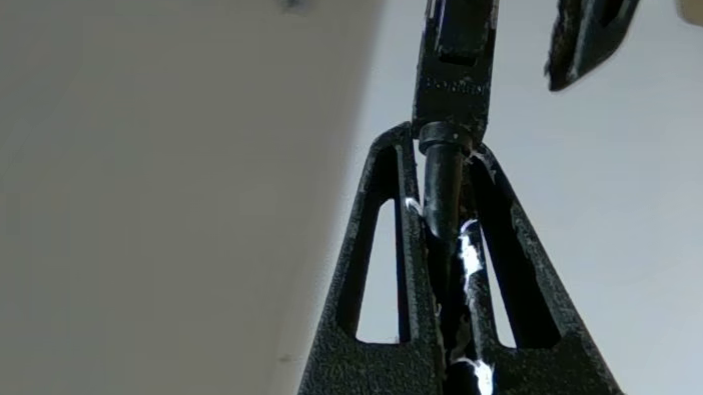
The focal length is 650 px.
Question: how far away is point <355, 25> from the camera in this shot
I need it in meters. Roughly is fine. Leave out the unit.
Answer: 0.55

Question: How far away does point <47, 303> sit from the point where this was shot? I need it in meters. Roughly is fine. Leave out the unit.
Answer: 0.46

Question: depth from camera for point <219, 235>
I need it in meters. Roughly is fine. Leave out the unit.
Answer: 0.49

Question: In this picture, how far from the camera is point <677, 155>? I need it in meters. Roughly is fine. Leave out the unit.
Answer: 0.53

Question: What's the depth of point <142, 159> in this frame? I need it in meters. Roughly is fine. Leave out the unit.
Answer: 0.50

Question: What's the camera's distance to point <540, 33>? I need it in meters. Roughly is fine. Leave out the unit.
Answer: 0.56

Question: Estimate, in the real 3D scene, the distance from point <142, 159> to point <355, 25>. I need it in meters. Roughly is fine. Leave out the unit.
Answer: 0.21

